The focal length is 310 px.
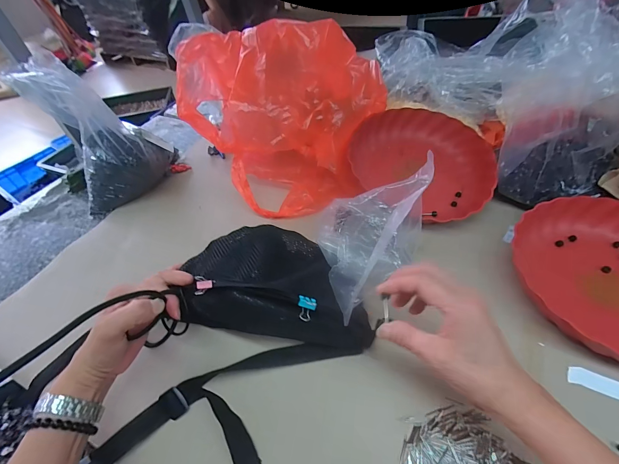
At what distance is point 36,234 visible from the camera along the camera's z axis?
57.2cm

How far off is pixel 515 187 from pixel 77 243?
737 millimetres

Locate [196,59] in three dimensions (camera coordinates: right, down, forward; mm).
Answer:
(-190, -291, 517)

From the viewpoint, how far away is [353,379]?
14.53 inches

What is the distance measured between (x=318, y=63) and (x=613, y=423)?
2.006 ft

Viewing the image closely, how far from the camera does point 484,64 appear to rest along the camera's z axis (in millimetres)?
570

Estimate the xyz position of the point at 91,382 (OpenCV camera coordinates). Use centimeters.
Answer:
(-21.8, 15.0, 30.6)

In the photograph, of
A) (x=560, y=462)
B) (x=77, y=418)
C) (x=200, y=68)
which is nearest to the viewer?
(x=560, y=462)

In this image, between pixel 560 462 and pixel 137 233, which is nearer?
pixel 560 462

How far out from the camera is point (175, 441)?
0.330 metres

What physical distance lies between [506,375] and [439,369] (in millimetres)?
47

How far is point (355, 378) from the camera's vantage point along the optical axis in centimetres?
36.9

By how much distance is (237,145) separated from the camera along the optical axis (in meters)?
0.500

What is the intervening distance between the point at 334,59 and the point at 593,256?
0.513m

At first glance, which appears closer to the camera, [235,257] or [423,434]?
[423,434]

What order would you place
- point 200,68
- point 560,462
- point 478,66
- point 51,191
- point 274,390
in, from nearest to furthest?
point 560,462 → point 274,390 → point 200,68 → point 478,66 → point 51,191

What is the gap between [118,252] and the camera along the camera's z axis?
1.671ft

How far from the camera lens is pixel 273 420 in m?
0.348

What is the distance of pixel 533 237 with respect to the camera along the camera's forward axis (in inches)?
17.73

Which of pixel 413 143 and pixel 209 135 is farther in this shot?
pixel 413 143

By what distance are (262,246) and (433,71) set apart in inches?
19.75

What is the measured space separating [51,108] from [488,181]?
0.763 meters

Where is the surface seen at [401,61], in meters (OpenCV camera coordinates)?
(0.196, -0.363, 0.654)
